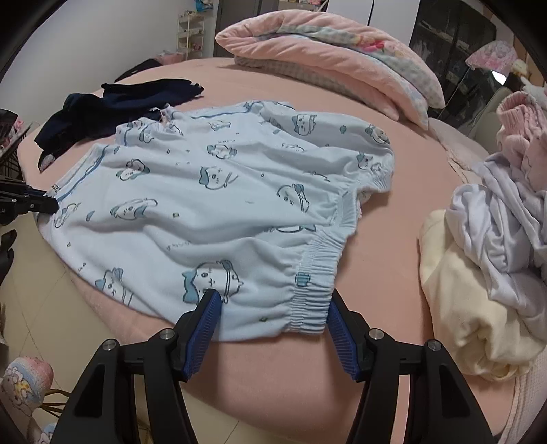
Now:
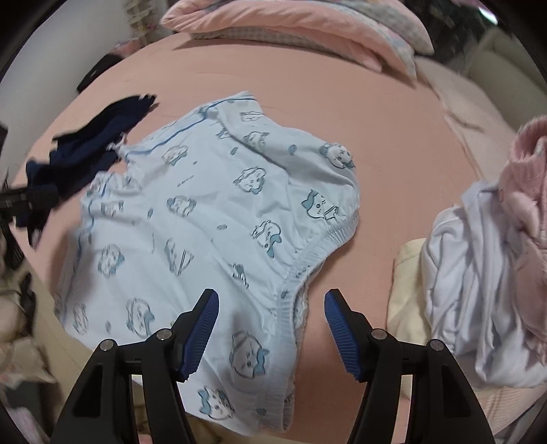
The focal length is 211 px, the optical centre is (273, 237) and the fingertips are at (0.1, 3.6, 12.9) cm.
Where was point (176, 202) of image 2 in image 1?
[217, 149]
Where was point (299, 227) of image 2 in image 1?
[346, 174]
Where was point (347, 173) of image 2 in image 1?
[388, 146]
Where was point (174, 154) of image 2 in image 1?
[218, 124]
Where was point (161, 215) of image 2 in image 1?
[199, 154]
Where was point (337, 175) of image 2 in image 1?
[379, 147]
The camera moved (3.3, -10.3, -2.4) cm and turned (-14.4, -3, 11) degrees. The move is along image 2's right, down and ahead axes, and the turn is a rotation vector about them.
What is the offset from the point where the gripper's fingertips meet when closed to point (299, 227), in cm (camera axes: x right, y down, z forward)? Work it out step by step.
Match in image 1: (346, 174)
Lens distortion: small
Corrected for the turn = (346, 174) rotated by (14.4, 3, -11) degrees = (348, 92)
Parallax in y = 92 - 227 = -135 px
Pixels from centre = 92 - 237 = -145 px
Depth = (focal length × move down - pixels from centre × move ahead) / parallax = (211 × (-10.3) - (-145) × (-2.4)) / (-135) = (-2173.3 - 348) / (-135) = -2521.3 / (-135) = 18.7 cm
Right of the camera = (x - centre x) × depth / focal length = (299 - 273) × 18.7 / 211 = 2.3 cm
Down from the camera = (y - centre y) × depth / focal length = (227 - 237) × 18.7 / 211 = -0.9 cm
From the fingertips = (right, down, depth) - fingertips = (2.3, -0.9, 18.7) - (0.1, 3.6, 12.9) = (2.2, -4.5, 5.8) cm
Would closing now pinch that exact spot? no
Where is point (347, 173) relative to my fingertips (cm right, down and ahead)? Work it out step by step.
Match in image 1: (388, 146)
Lens distortion: too large to triangulate
Depth ≈ 19.2 cm
Right of the camera ≈ 7.3 cm
Down from the camera ≈ -6.3 cm
From the fingertips = (right, down, depth) - fingertips = (7.3, -6.3, 19.2) - (0.1, 3.6, 12.9) = (7.2, -9.9, 6.3) cm
Would closing now pinch that exact spot? no
